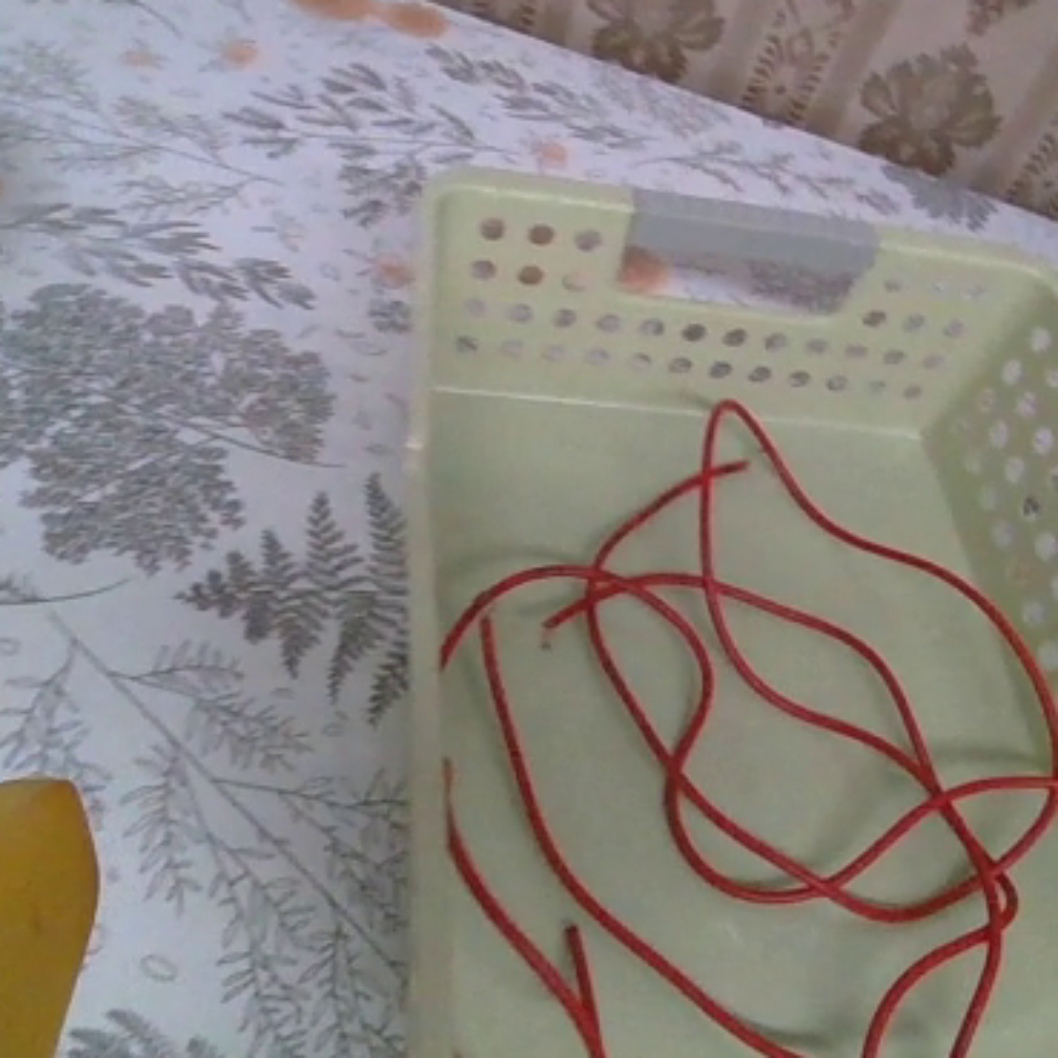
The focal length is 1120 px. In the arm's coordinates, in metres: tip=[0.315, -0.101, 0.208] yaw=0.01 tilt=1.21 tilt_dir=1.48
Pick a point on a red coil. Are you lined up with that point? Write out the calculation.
Red coil: pixel (778, 709)
Where the gripper would land if it went straight down: below the picture
Error right in the picture ≈ 0.112 m
Error up in the picture ≈ 0.121 m
Picture right, in the arm's axes = (cos(yaw), sin(yaw)) = (cos(0.01), sin(0.01)) = (1.000, 0.010)
Picture up, in the arm's axes = (-sin(yaw), cos(yaw)) = (-0.010, 1.000)
Move = error right · picture right + error up · picture up = 0.112 · (1.000, 0.010) + 0.121 · (-0.010, 1.000) = (0.111, 0.122) m
Target = tip + move = (0.315, -0.101) + (0.111, 0.122) = (0.426, 0.021) m
Length of the move = √(0.111² + 0.122²) = 0.165 m
Lined up (within 0.02 m)? 0.165 ≥ 0.02, so no
